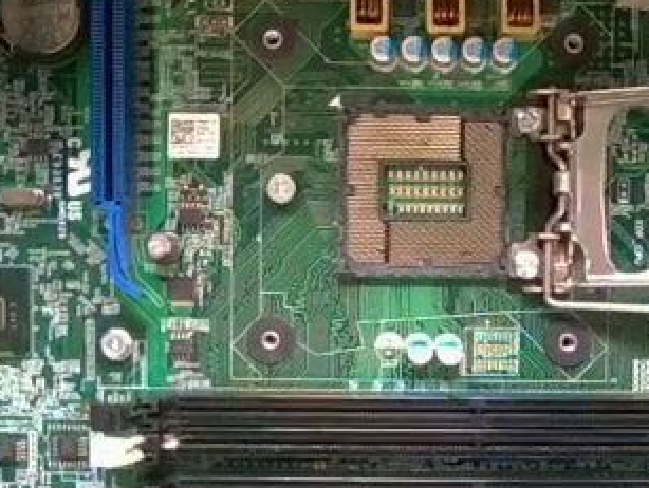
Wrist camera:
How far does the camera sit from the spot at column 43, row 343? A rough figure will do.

22cm

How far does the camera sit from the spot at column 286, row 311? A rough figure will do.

21cm

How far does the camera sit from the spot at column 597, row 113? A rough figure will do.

20cm

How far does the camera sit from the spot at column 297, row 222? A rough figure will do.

21cm

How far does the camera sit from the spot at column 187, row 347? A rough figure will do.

21cm

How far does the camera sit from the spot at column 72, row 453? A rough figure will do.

21cm

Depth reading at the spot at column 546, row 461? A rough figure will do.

20cm

